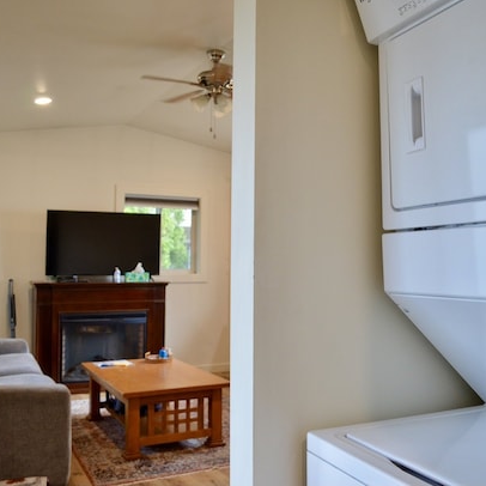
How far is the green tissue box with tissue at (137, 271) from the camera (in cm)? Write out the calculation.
Opposite edges: (124, 275), (150, 275)
Actual size ~ 25.8 cm
Apparent size = 150 - 124 = 26 px
Focal length ~ 570 px
Distance from the camera = focal length * actual size / apparent size = 570 * 25.8 / 26 = 565.6 cm
